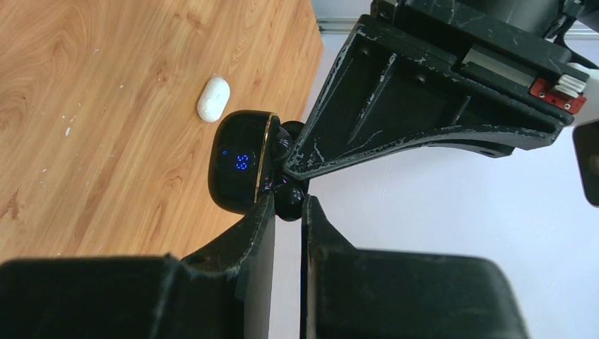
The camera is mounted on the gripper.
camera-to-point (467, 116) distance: 5.4 inches
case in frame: yes
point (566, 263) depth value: 21.4 inches
